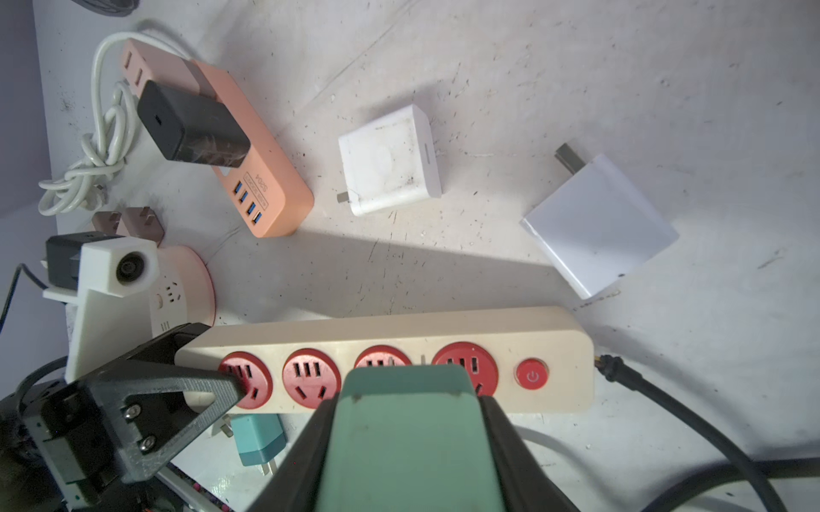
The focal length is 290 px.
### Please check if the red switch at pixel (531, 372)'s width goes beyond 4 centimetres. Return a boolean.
false

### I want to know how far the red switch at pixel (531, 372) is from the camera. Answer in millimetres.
136 millimetres

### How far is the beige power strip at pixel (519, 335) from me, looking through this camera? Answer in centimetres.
13.6 centimetres

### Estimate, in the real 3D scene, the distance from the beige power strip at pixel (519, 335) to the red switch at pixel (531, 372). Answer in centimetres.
1.7 centimetres

